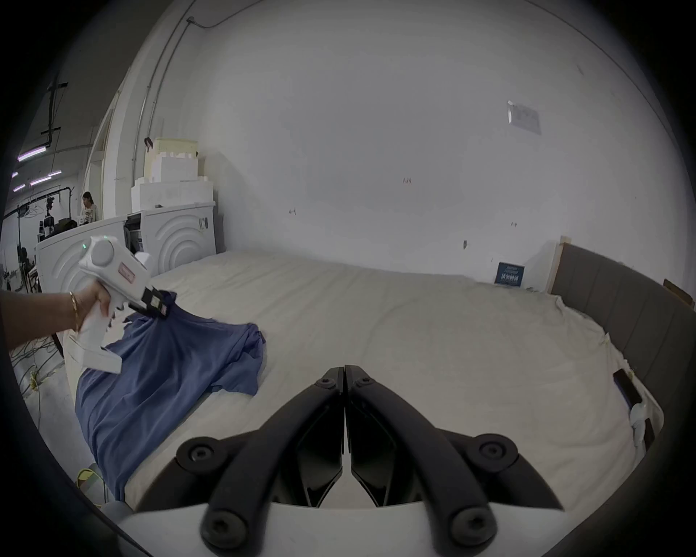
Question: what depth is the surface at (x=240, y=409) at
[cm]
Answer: 26.4 cm

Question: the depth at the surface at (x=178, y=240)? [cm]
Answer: 93.5 cm

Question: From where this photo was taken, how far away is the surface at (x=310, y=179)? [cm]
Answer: 106.5 cm

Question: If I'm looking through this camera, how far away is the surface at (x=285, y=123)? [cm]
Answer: 98.6 cm

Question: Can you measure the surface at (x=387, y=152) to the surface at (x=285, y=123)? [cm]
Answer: 66.3 cm

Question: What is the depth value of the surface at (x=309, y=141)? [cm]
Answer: 99.4 cm

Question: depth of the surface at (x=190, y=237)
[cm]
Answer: 102.6 cm

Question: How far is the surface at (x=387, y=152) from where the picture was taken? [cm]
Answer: 91.2 cm

